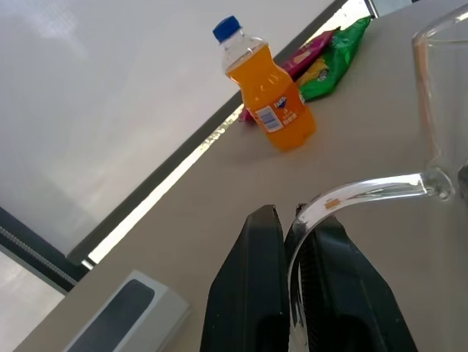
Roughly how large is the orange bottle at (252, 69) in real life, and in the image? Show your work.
True size ≈ 15.5 cm
Opposite edges: (220, 23), (303, 142)
Size in the image = sqrt((303 - 220)^2 + (142 - 23)^2) = 145 px
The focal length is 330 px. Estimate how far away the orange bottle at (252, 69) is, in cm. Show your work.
Depth = focal length * true size / size in the image = 330 * 15.5 / 145 = 35.3 cm
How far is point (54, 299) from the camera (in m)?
0.627
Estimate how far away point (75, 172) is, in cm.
62.1
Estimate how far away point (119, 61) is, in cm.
64.0
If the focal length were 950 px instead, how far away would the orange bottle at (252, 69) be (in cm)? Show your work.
Depth = focal length * true size / size in the image = 950 * 15.5 / 145 = 101.6 cm
